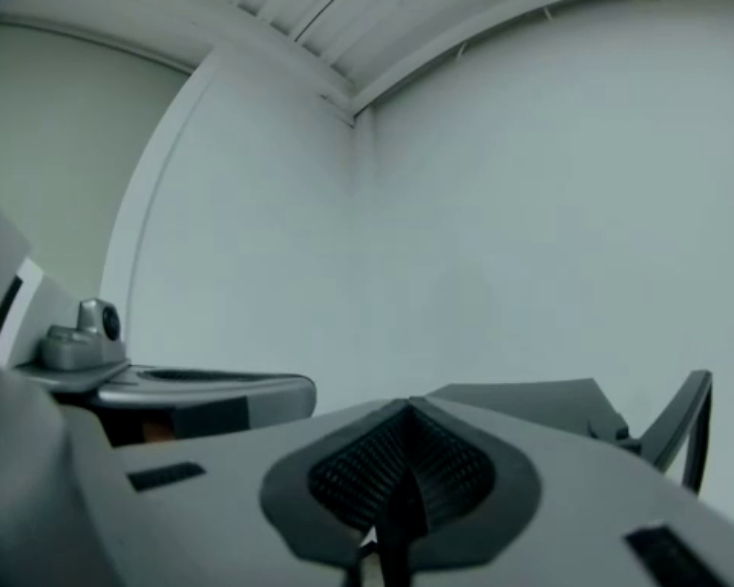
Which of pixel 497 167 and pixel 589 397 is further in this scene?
pixel 497 167

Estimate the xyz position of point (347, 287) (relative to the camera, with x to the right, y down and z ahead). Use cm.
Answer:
(-10.2, -3.0, 118.5)

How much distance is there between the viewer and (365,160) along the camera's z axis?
1.281m

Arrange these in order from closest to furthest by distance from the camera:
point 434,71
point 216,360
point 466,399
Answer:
point 466,399, point 216,360, point 434,71

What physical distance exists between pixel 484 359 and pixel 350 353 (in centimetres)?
63.0

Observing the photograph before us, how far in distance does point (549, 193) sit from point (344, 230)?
98.2 centimetres

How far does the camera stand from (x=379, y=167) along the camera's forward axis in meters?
1.238

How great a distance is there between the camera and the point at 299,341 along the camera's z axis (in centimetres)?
97.4

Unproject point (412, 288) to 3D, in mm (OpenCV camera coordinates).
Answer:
(198, -19, 989)

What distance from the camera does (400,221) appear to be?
42.44 inches

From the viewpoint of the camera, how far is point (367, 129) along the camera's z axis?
4.357 feet

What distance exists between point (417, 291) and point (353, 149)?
107.6 cm

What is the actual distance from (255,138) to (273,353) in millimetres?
963

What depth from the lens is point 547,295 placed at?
621 millimetres

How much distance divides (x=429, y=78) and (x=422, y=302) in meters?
1.397

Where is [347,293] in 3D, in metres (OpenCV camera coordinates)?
(-0.101, 0.001, 1.180)

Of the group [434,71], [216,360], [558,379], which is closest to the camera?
[558,379]

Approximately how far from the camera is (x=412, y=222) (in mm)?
1027

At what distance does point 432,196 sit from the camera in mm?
968

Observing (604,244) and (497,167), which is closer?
(604,244)

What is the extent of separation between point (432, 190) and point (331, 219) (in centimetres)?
53.7

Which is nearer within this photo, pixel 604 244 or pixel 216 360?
pixel 604 244

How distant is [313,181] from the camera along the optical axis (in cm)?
114.0
